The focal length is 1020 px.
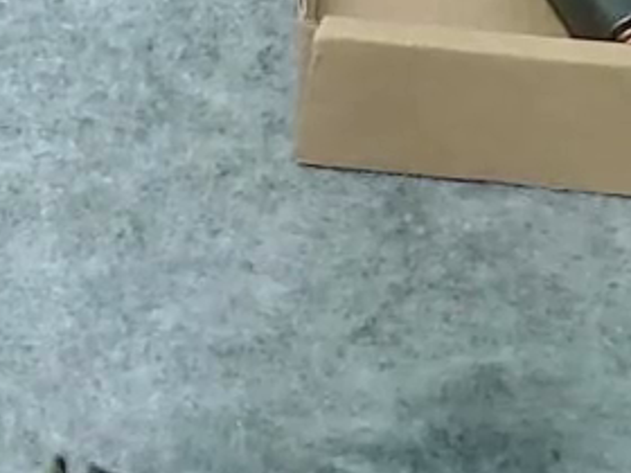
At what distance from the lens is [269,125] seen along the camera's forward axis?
0.222 m

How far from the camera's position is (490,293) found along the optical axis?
0.206 meters

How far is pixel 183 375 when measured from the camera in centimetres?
18.9

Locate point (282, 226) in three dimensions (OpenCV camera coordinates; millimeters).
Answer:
(-7, -2, 208)

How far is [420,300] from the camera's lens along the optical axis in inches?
8.01

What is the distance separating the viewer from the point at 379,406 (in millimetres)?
190

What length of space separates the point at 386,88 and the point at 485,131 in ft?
0.077

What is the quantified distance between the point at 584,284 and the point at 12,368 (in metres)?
0.113

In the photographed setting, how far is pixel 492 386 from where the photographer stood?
195 millimetres

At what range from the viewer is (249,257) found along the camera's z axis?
0.204 metres

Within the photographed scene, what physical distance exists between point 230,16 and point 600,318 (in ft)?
0.345

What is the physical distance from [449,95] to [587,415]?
0.213 feet

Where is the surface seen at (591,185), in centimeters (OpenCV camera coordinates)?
(5.6, -1.0, 22.2)

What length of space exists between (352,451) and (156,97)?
9.0 centimetres

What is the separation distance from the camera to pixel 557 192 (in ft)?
0.739

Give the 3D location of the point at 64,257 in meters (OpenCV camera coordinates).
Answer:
(-0.050, 0.004, 0.200)

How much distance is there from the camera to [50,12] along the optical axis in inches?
9.23

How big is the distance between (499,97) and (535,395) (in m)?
0.056
